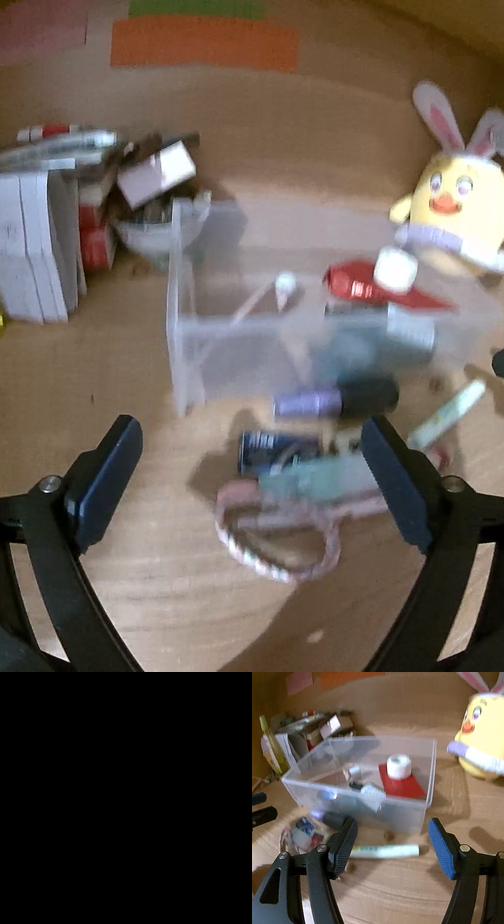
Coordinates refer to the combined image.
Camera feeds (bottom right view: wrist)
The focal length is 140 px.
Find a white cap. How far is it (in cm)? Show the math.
Position in the image: (398, 767)
Edges: (386, 767), (411, 766)
Apparent span = √((411 − 386)² + (767 − 766)²) = 25 px
Physical span ≈ 4.0 cm
Distance from the camera = focal length × physical span ÷ apparent span = 140 × 4.0 ÷ 25 = 22.4 cm
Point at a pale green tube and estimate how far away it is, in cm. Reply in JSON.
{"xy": [385, 851], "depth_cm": 16.1}
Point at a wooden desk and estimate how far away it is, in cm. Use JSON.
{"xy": [394, 896], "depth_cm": 12.7}
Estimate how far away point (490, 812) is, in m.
0.194
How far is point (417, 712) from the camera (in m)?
0.323
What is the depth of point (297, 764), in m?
0.234
